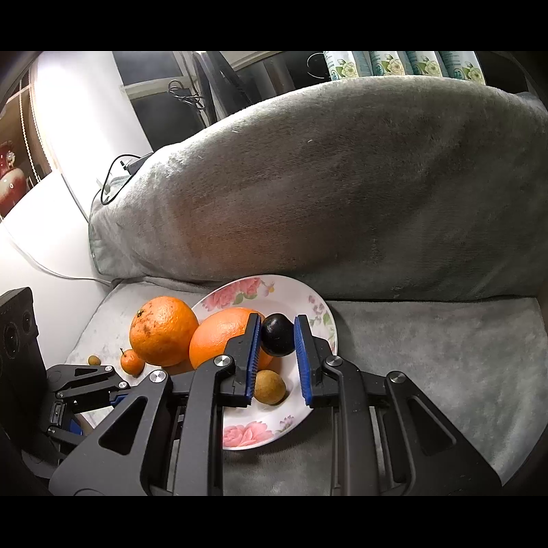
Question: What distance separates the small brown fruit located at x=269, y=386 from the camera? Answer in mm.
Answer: 137 mm

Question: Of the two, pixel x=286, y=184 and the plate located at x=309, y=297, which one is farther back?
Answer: The plate located at x=309, y=297

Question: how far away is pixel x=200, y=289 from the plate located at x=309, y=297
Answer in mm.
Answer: 187 mm

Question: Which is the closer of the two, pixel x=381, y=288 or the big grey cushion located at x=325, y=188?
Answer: The big grey cushion located at x=325, y=188

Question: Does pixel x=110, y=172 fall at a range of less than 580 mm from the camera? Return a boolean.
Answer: True

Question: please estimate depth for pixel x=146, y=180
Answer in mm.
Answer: 191 mm

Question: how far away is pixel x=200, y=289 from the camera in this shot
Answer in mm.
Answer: 308 mm

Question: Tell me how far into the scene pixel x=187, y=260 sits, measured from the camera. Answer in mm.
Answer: 250 mm

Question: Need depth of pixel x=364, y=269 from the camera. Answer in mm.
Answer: 175 mm

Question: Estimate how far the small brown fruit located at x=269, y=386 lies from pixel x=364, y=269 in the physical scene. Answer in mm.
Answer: 126 mm

